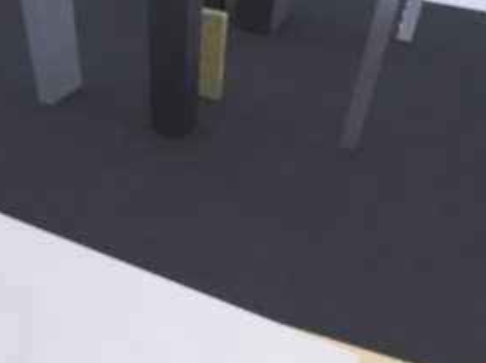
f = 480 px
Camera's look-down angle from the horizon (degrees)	35
